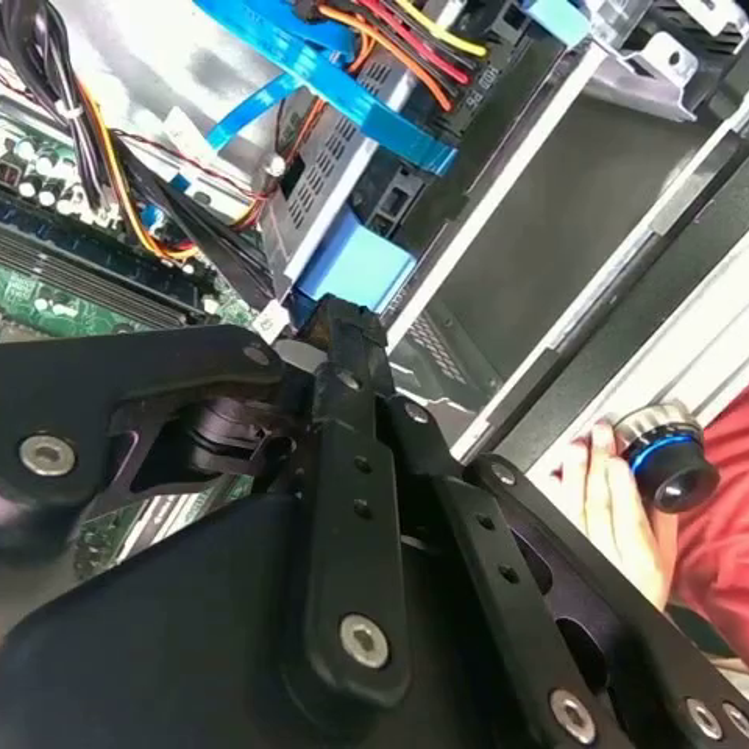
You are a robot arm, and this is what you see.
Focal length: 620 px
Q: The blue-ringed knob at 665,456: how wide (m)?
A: 0.051 m
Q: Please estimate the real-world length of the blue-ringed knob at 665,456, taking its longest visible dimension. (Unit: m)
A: 0.076 m
